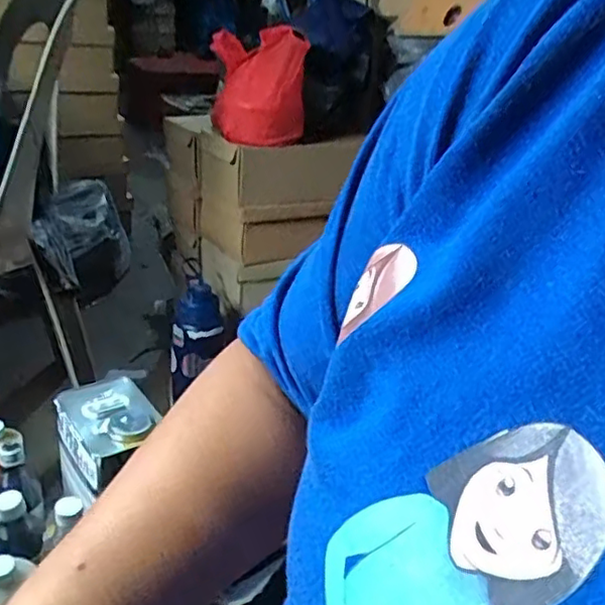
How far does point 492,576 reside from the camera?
0.154 meters

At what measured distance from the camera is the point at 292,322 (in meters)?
0.311

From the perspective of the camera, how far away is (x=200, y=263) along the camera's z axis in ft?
3.867

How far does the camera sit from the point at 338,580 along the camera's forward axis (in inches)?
6.95

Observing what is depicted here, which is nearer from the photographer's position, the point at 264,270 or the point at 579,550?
the point at 579,550

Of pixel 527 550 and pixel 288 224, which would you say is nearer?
pixel 527 550

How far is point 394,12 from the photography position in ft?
3.567

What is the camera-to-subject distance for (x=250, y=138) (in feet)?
3.443

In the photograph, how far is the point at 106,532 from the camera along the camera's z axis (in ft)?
0.913

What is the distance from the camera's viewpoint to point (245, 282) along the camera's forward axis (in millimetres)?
1160

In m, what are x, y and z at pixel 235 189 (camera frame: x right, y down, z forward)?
(-0.112, -0.190, 1.080)

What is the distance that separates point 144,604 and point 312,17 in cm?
104.3

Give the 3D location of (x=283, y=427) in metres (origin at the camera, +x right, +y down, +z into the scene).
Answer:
(-0.009, 0.060, 0.313)

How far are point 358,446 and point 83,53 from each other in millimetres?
1742

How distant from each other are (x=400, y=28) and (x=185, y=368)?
65.2 centimetres

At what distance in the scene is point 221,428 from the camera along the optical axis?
31.3 centimetres

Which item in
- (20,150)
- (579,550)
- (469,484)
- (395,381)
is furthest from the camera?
(20,150)

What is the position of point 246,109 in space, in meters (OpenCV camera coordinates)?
(-0.089, -0.309, 1.032)

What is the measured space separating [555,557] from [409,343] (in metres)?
0.070

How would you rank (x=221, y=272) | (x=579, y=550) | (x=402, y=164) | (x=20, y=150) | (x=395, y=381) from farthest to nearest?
(x=221, y=272)
(x=20, y=150)
(x=402, y=164)
(x=395, y=381)
(x=579, y=550)

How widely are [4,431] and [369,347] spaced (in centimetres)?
89.1

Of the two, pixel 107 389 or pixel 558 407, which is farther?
pixel 107 389

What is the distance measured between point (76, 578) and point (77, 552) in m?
0.012
